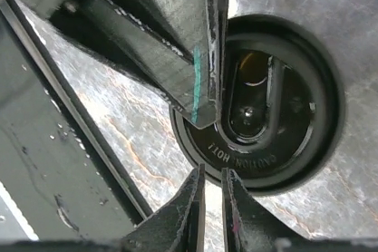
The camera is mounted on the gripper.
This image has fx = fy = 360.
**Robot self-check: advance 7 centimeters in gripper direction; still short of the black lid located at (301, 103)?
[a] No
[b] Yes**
[a] No

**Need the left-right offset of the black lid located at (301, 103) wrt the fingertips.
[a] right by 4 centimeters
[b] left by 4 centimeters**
[a] right by 4 centimeters

